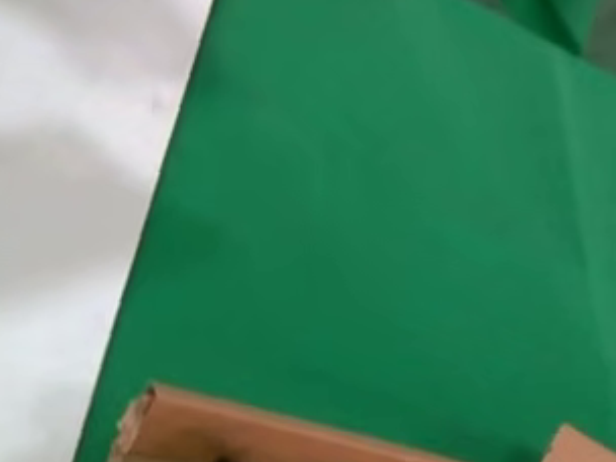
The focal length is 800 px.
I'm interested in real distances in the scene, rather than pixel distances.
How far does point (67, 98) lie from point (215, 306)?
13.8 centimetres

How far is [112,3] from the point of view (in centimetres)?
49.7

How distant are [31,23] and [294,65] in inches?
6.32

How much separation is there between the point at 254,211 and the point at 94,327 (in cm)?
11.7

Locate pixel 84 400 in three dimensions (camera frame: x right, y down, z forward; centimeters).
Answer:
(-9.4, 7.2, 34.8)

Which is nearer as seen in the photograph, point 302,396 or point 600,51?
point 302,396

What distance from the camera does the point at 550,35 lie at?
134.6cm

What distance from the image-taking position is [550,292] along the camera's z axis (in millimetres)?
520

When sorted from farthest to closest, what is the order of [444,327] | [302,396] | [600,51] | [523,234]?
1. [600,51]
2. [523,234]
3. [444,327]
4. [302,396]

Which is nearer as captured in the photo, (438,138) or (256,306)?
(256,306)

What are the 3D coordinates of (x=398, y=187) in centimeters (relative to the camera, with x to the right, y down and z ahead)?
(5.9, -2.8, 51.3)

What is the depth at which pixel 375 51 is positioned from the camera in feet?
1.926

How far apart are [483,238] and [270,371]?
19.6cm

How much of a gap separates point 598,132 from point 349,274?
0.328 meters

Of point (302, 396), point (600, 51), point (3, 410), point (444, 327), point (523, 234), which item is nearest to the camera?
point (3, 410)

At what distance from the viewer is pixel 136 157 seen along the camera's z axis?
43.8 cm

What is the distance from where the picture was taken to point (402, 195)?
511 mm

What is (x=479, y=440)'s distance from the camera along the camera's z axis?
1.394ft

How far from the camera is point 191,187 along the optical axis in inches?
17.43

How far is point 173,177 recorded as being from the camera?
44.1cm

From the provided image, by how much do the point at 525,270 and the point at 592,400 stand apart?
0.097m

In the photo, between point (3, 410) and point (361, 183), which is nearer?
point (3, 410)

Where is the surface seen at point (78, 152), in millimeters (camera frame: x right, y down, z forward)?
(-115, -39, 423)
